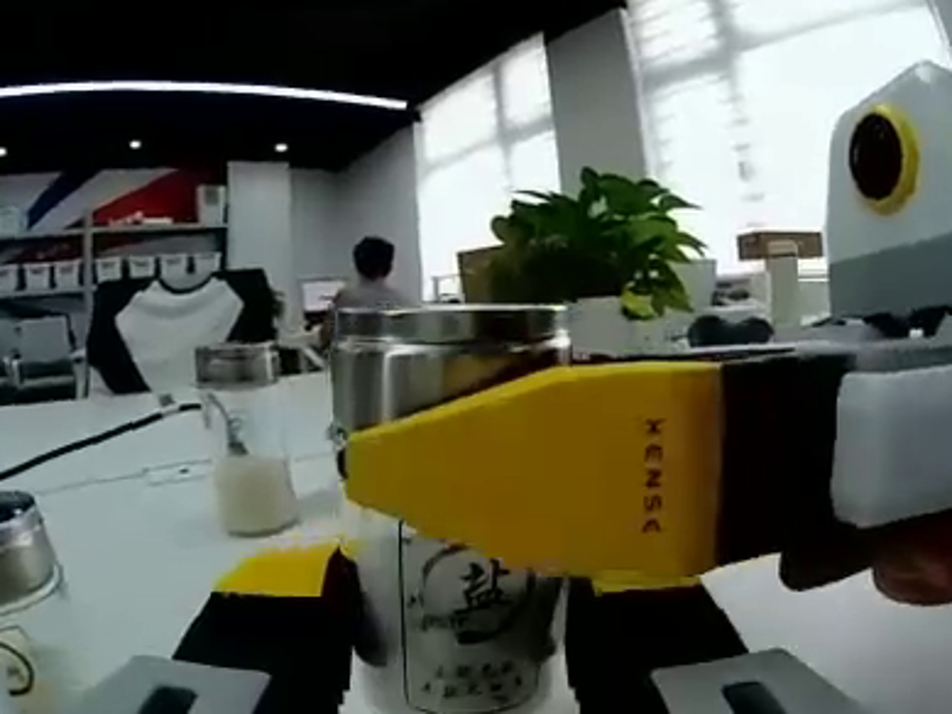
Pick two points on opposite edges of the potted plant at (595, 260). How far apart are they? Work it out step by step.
Actual span ≈ 33.4 cm
Edge pixels: (501, 245), (678, 275)
Span in pixels = sqrt((678 - 501)^2 + (275 - 245)^2) = 180 px
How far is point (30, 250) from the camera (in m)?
3.505
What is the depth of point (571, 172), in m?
2.937
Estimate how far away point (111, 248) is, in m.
3.984
